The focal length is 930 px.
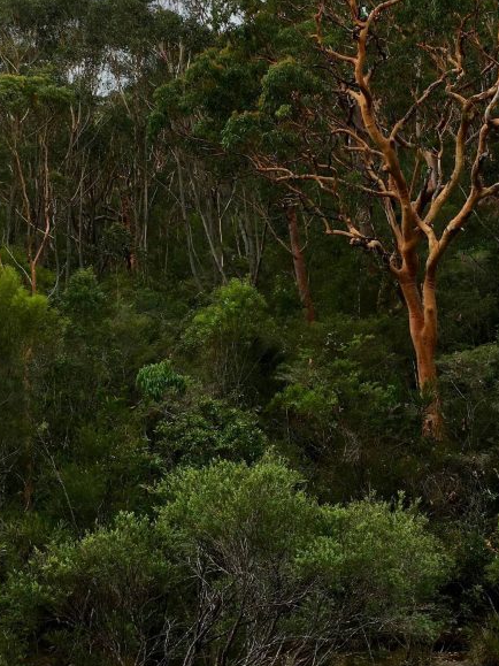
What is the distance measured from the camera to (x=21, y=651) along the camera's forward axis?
12397mm

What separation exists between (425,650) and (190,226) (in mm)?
25275

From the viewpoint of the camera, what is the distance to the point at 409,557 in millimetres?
12923

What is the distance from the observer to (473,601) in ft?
60.8

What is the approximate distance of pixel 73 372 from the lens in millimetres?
21415

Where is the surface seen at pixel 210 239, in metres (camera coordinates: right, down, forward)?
(-1.38, -3.37, 33.50)

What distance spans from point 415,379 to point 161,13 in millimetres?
15862

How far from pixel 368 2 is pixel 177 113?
260 inches

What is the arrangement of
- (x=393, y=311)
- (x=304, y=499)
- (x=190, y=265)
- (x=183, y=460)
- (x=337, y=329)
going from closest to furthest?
(x=304, y=499)
(x=183, y=460)
(x=337, y=329)
(x=393, y=311)
(x=190, y=265)

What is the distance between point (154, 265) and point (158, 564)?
27994 mm

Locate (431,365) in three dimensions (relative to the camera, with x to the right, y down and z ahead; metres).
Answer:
(4.36, 0.77, 21.99)

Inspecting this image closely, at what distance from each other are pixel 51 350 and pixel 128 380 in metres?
2.64

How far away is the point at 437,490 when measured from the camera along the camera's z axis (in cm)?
1944

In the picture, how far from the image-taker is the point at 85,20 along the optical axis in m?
34.0

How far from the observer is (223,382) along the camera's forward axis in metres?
22.0

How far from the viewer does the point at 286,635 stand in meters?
11.5

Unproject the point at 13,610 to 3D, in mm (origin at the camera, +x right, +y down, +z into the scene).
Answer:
(-3214, 3776, 12923)

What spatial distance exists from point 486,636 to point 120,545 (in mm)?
8463

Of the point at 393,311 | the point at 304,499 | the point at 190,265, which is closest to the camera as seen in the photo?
the point at 304,499

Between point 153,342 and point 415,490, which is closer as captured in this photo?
point 415,490

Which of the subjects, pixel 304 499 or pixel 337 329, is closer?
pixel 304 499

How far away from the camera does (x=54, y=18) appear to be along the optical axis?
34.3 meters

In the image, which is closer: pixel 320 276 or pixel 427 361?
pixel 427 361
